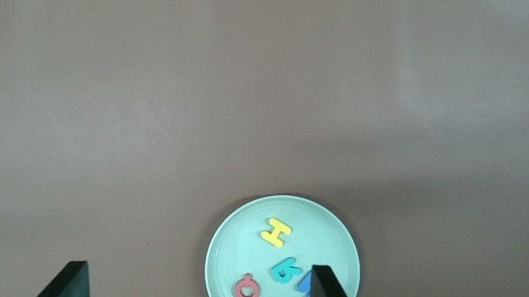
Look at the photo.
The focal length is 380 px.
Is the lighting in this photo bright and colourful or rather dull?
The lighting is rather dull, with soft shadows on the surface.

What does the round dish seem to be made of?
probably plastic

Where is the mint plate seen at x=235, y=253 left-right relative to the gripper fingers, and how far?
2.5 cm right

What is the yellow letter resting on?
a pale mint-green plate

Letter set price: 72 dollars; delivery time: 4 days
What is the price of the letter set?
72 dollars

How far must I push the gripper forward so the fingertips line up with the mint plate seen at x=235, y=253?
Roughly 33.3 cm

